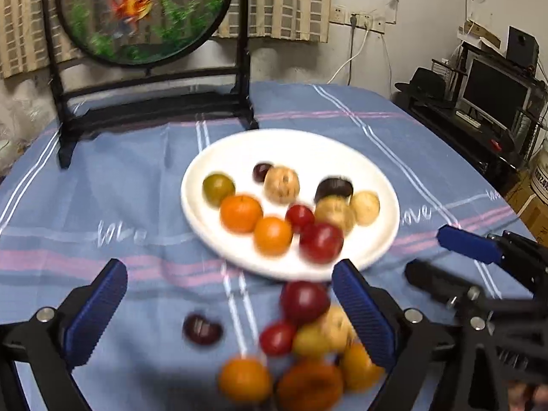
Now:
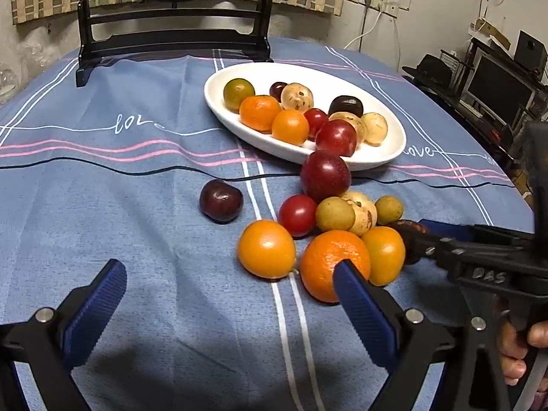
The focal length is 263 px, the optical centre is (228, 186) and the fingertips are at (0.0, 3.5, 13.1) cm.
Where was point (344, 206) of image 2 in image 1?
[320, 335]
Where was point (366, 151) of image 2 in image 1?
[356, 235]
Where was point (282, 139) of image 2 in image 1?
[263, 252]
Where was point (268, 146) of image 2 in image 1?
[249, 265]
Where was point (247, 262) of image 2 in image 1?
[227, 393]
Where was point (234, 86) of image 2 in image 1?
[212, 184]
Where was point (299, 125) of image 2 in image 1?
[281, 233]
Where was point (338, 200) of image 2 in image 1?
[316, 327]
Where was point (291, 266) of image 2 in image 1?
[268, 393]
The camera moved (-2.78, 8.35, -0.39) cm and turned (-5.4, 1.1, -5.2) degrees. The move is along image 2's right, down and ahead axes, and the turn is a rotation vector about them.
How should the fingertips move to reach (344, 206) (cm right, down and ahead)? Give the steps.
Same point in image 1: (320, 335)
Lens distortion: too large to triangulate
Estimated depth ≈ 16.4 cm
Right of the camera ≈ 7.8 cm
Down from the camera ≈ 1.4 cm
From the fingertips = (right, down, depth) − fingertips = (7.8, 1.4, 16.4) − (0.0, 3.5, 13.1) = (7.8, -2.1, 3.3) cm
Between the fingers? no
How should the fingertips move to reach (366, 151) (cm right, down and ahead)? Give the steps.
Same point in image 1: (356, 235)
Lens distortion: too large to triangulate
Estimated depth ≈ 27.4 cm
Right of the camera ≈ 16.0 cm
Down from the camera ≈ -4.1 cm
From the fingertips = (right, down, depth) − fingertips = (16.0, -4.1, 27.4) − (0.0, 3.5, 13.1) = (16.0, -7.6, 14.3) cm
Between the fingers? no
